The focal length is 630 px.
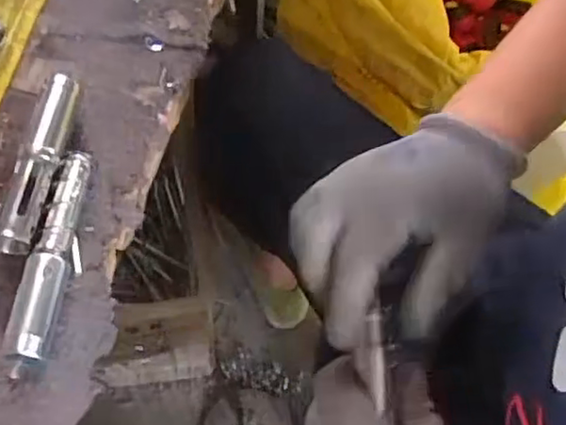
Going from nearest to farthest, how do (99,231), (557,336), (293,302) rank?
1. (557,336)
2. (99,231)
3. (293,302)

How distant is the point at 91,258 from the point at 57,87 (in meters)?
0.123

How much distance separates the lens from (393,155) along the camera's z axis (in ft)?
1.102

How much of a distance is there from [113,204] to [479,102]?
0.773 feet

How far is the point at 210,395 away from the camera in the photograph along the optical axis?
0.935 meters

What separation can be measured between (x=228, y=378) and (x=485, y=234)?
0.686 meters

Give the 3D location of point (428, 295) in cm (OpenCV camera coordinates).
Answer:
(7.4, 4.2, 33.0)

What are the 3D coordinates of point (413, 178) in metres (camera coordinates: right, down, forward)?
(0.066, -0.017, 0.325)

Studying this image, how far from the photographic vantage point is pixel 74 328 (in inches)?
14.42

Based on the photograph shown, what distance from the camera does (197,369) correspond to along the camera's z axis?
3.081 feet

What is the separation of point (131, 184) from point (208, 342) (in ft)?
1.851

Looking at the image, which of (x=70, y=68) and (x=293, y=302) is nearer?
(x=70, y=68)

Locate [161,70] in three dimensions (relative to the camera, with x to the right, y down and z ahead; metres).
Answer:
(-0.091, -0.106, 0.463)

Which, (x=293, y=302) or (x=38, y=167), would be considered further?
(x=293, y=302)

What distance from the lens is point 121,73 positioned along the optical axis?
1.520 feet

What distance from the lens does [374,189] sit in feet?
1.079

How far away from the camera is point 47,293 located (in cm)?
35.6

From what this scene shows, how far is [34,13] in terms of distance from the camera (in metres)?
0.485

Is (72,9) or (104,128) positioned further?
(72,9)

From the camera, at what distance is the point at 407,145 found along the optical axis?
1.106 feet

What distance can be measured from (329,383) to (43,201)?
0.211 m

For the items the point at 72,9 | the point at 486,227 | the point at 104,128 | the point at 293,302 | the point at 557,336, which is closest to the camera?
the point at 557,336

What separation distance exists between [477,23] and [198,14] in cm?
59.5
